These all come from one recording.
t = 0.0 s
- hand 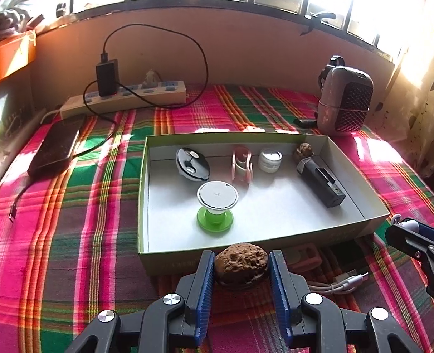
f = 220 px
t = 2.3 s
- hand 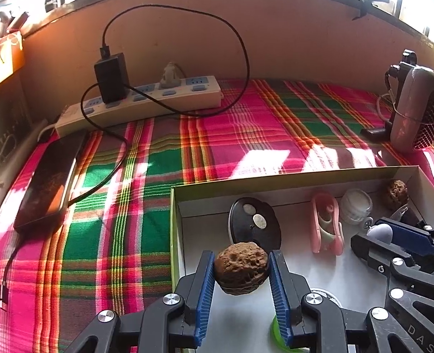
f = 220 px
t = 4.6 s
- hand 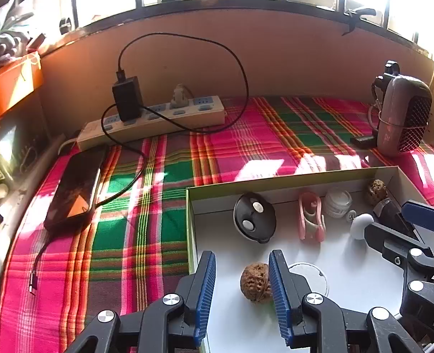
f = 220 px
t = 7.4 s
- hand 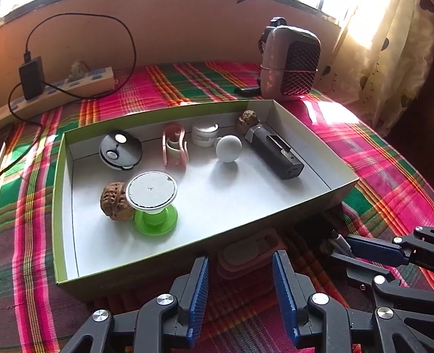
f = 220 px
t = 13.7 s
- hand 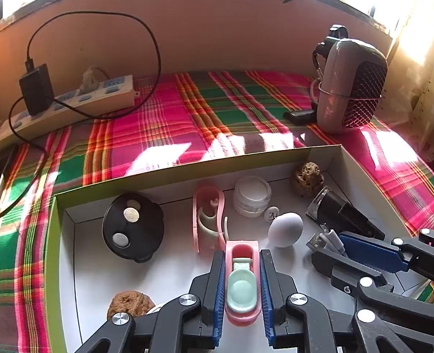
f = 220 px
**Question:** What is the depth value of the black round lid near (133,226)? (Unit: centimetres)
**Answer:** about 12.8 centimeters

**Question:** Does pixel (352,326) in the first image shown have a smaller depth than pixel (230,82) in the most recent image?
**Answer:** yes

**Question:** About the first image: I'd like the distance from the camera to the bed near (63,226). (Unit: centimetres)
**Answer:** about 18.0 centimeters

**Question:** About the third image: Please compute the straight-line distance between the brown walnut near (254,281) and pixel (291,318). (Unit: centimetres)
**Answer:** about 6.9 centimeters

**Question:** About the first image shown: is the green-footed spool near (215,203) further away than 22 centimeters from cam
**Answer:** no

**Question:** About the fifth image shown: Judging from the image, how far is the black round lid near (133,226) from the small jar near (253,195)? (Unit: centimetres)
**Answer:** about 8.3 centimeters

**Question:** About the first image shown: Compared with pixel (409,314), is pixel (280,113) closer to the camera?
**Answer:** no

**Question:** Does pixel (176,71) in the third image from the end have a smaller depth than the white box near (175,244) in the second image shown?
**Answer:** no

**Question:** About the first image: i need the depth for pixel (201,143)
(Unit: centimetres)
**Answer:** about 25.5 centimeters

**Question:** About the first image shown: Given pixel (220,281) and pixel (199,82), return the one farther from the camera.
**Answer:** pixel (199,82)

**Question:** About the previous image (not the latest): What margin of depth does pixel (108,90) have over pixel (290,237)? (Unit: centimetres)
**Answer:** about 16.2 centimeters

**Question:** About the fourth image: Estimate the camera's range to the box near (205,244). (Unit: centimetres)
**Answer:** about 11.6 centimeters

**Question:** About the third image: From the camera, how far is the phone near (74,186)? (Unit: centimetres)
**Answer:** about 24.4 centimeters

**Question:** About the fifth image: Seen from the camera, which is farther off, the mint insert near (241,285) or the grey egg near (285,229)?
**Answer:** the grey egg

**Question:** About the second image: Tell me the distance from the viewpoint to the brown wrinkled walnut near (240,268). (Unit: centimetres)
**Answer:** about 9.9 centimeters

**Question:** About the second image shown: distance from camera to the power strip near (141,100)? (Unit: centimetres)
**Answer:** about 27.9 centimeters

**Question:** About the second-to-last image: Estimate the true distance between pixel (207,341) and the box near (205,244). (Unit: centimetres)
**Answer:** about 6.0 centimeters

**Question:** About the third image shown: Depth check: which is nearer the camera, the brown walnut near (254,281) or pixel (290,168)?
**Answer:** the brown walnut near (254,281)

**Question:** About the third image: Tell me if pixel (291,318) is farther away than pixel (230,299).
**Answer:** no

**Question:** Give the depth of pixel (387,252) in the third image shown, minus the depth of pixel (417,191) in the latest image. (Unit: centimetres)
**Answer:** -10.6 centimeters

